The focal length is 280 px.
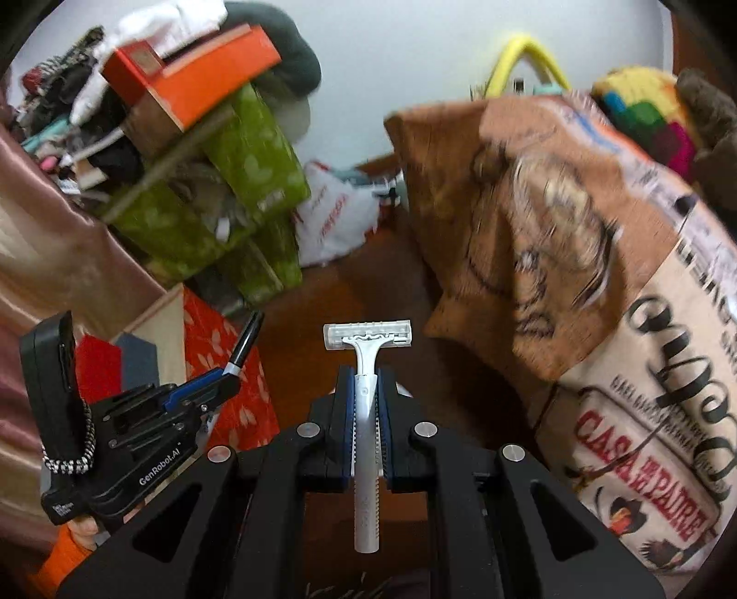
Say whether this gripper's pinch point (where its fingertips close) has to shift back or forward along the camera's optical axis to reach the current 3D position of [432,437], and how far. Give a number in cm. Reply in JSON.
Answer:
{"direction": "back", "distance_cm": 5.5}

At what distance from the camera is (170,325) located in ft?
1.68

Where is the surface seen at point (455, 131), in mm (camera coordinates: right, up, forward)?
(127, 232, 312)

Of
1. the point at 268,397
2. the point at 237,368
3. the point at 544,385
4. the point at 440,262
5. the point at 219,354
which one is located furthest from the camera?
the point at 268,397

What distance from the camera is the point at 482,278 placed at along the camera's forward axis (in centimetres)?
28.7

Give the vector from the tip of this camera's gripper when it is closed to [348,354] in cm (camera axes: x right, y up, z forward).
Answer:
(-3.2, -9.1, 60.9)

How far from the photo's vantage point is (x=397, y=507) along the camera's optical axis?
1.685 ft

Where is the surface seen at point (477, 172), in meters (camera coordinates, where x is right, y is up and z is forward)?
(0.134, 0.151, 0.279)

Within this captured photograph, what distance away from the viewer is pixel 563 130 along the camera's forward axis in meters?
0.26

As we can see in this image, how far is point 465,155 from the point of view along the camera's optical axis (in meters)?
0.29

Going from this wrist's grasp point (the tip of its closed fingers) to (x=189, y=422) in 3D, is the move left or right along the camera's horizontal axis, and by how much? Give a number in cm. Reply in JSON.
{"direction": "left", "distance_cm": 10.1}

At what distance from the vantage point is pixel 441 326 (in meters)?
0.35

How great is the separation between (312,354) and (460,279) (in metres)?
0.54

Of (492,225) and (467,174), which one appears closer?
(492,225)

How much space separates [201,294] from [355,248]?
0.53 metres

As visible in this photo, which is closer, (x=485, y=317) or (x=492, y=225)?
(x=492, y=225)

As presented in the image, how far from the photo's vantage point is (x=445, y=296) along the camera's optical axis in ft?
1.10

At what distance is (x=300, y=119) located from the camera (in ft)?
2.68

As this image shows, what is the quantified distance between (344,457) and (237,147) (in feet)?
1.75

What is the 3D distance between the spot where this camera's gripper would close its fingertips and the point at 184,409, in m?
0.12

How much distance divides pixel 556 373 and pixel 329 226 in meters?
0.73

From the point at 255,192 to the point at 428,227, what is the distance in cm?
34.4

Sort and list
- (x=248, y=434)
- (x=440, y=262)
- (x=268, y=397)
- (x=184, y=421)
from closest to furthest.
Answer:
(x=184, y=421) < (x=440, y=262) < (x=248, y=434) < (x=268, y=397)

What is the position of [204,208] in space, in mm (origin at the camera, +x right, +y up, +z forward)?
(-324, 201, 506)

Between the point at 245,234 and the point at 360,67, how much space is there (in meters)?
0.70

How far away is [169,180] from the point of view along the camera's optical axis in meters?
0.41

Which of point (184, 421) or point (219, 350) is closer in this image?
point (184, 421)
